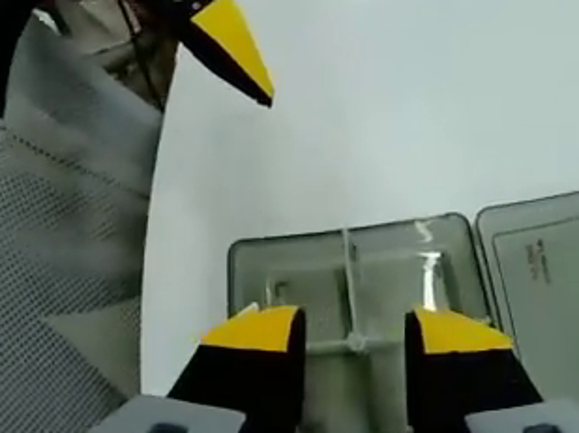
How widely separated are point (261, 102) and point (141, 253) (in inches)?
7.08

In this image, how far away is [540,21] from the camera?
0.863ft

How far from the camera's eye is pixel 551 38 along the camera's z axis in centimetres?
25.4

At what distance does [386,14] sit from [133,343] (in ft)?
1.087

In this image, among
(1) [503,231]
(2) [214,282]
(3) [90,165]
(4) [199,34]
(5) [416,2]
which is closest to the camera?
(4) [199,34]

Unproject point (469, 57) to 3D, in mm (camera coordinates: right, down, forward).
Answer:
(138, -121, 265)

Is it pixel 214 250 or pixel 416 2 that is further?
pixel 416 2

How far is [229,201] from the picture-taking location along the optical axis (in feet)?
0.862

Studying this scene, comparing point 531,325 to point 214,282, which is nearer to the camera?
point 531,325

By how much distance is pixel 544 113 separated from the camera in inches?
9.07

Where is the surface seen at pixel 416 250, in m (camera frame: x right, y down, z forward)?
(0.068, 0.020, 0.207)

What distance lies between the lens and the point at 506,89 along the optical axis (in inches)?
9.67

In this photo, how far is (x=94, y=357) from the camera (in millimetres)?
230

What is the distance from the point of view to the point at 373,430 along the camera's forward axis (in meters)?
0.186

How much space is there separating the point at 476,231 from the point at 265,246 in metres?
0.103

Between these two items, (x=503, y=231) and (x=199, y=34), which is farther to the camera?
(x=503, y=231)

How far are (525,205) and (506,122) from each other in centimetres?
8.9

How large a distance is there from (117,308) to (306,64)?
0.768 ft

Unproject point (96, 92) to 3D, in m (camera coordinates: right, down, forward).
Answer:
(-0.149, -0.084, 0.265)

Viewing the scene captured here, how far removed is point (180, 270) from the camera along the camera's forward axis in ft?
0.823

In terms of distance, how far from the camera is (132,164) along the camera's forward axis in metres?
0.295

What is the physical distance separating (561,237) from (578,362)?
0.227 ft

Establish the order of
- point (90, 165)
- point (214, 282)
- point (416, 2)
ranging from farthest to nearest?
1. point (416, 2)
2. point (90, 165)
3. point (214, 282)
